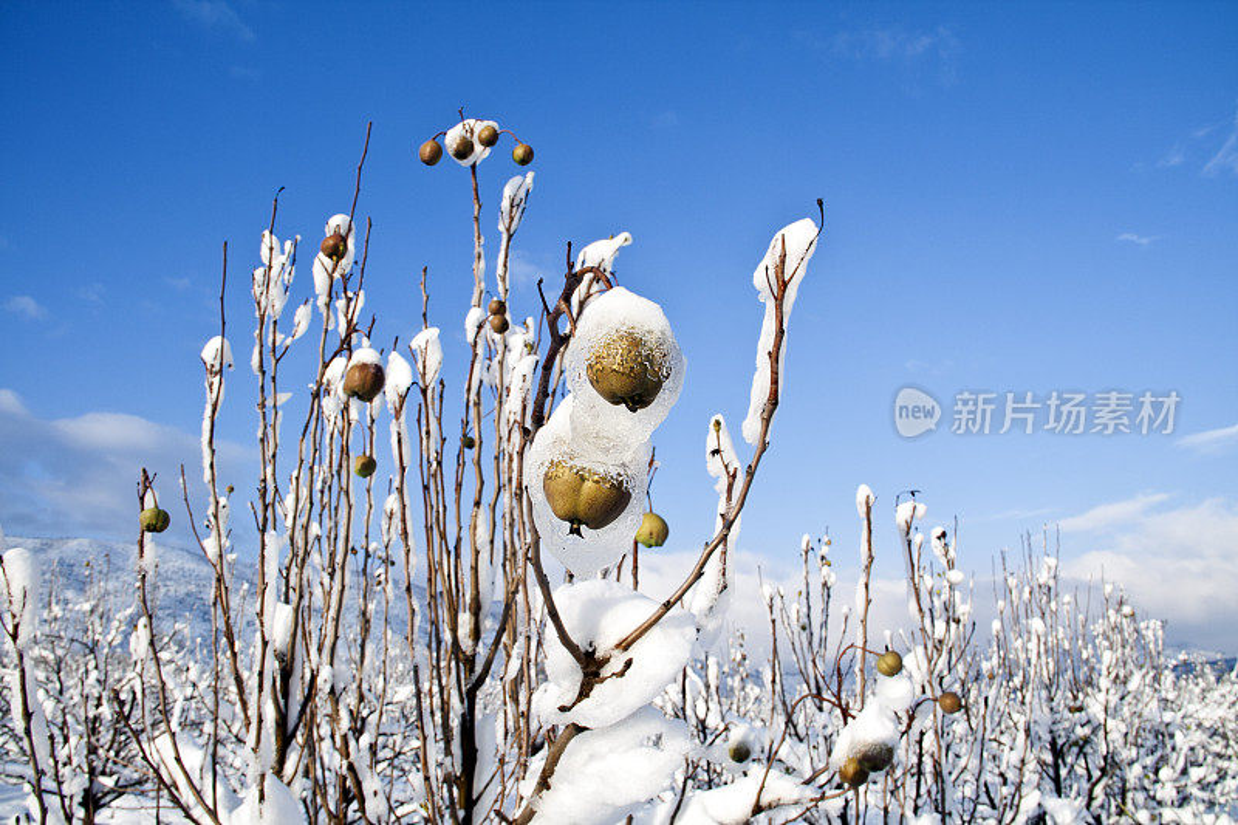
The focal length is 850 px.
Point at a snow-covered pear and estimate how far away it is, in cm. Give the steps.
Location: (584, 496)
Endpoints: (542, 480), (624, 510)
Apparent size = √((624 - 542)² + (510 - 480)²) = 87 px
Real size ≈ 6.3 cm
Depth = focal length × real size / apparent size = 850 × 6.3 / 87 = 61.6 cm
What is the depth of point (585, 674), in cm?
66.2
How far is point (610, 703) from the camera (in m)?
0.653
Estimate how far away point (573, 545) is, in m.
0.686
